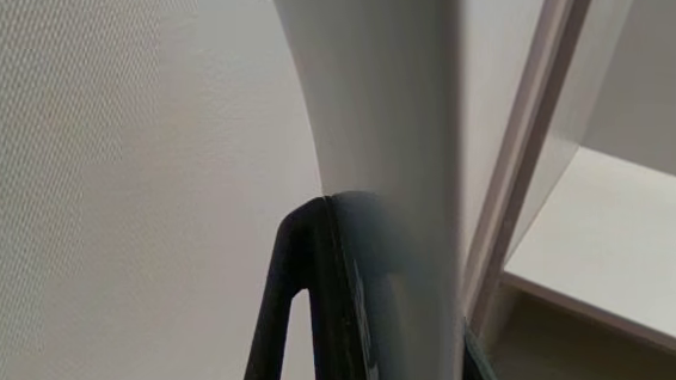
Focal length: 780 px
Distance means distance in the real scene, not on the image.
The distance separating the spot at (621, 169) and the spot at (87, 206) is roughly 119.8 centimetres.
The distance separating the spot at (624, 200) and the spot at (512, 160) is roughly 38.3 centimetres.
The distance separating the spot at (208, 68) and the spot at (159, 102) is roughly 2.4 centimetres.
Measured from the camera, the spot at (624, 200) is 118.5 centimetres away.
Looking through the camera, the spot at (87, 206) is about 18.4 centimetres away.
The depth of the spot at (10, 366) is 17.3 centimetres.
